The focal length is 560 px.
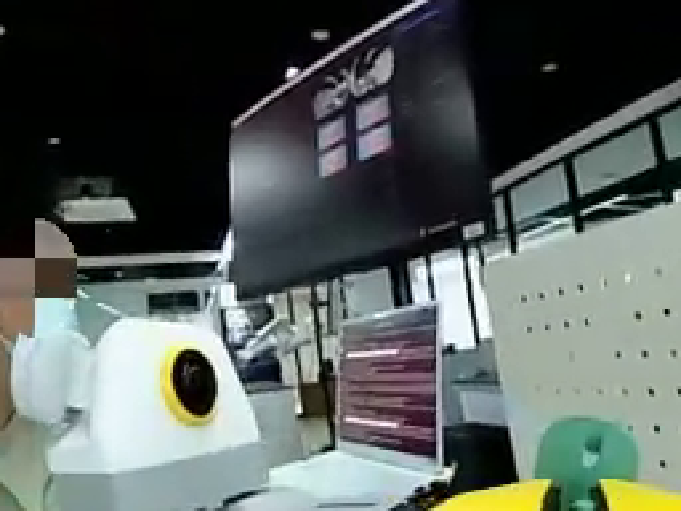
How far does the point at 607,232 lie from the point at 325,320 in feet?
13.63

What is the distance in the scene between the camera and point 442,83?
68.7 centimetres

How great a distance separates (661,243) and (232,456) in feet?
0.87

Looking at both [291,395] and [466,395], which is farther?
[291,395]

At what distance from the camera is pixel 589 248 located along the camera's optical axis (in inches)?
14.24

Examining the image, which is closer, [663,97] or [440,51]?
[440,51]

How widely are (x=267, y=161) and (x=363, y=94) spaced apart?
0.868 ft

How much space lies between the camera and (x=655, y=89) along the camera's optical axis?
3.40 metres

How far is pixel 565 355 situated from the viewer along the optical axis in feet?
1.30

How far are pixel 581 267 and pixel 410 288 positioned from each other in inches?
21.87

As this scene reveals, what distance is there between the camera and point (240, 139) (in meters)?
1.08

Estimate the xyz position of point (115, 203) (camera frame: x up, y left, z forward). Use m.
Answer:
(0.429, 2.195, 5.068)

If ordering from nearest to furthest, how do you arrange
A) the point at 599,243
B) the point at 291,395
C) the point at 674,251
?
the point at 674,251, the point at 599,243, the point at 291,395

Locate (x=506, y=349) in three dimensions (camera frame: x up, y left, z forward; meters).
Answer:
(-0.085, -0.144, 0.480)

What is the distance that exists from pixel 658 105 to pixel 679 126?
0.736ft

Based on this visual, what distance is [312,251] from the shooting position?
35.14 inches

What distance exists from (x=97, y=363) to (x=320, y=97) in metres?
0.77

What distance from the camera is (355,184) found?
2.657 feet

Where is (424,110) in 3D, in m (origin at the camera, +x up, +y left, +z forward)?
(0.187, -0.104, 0.709)

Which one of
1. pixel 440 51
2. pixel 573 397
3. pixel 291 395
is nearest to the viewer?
pixel 573 397

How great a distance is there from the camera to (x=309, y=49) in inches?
124.17

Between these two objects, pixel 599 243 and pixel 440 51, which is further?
pixel 440 51

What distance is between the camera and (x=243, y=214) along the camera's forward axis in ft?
3.48
